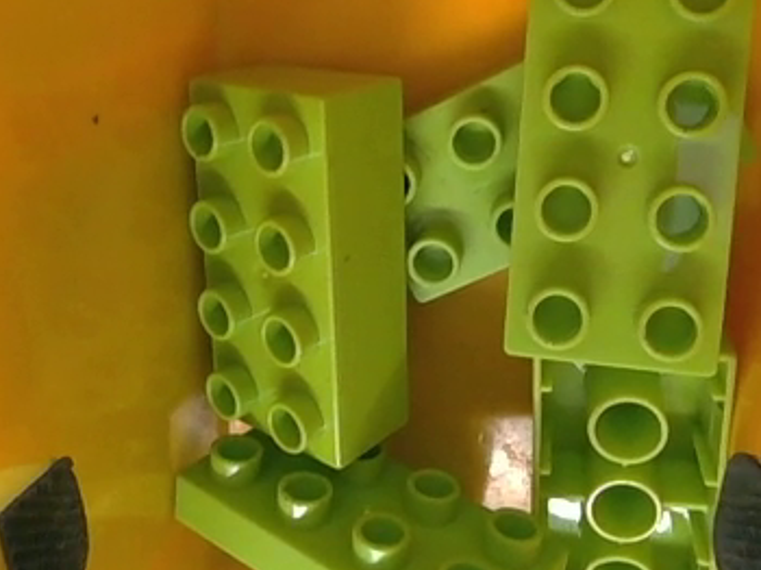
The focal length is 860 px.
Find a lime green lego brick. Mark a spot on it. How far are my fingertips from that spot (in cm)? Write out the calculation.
Where the fingertips would meet: pixel (399, 505), depth: about 9.3 cm
Lime green lego brick: pixel (635, 38), depth: about 12.0 cm
Forward = object depth - fingertip depth = 12.0 - 9.3 = 2.7 cm
Right of the fingertips: about 3.4 cm
Down from the fingertips: about -5.6 cm
Straight-line distance = sqrt(forward^2 + right^2 + down^2) = sqrt(2.7^2 + 3.4^2 + (-5.6)^2) = 7.1 cm
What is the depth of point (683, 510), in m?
0.148
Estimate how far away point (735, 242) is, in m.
0.143
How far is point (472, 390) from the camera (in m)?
0.166
